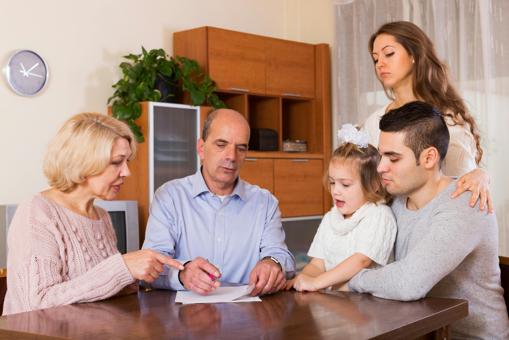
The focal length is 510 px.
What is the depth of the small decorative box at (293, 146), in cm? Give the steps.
Endpoints: (282, 145), (306, 145)
Physical size ≈ 22.0 cm
Size in the image = 306 - 282 = 24 px
Depth = focal length × physical size / size in the image = 510 × 22.0 / 24 = 467.5 cm
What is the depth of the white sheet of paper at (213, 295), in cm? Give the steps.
Endpoints: (175, 299), (257, 295)
Physical size ≈ 25.5 cm
Size in the image = √((257 - 175)² + (299 - 295)²) = 82 px
Depth = focal length × physical size / size in the image = 510 × 25.5 / 82 = 158.6 cm
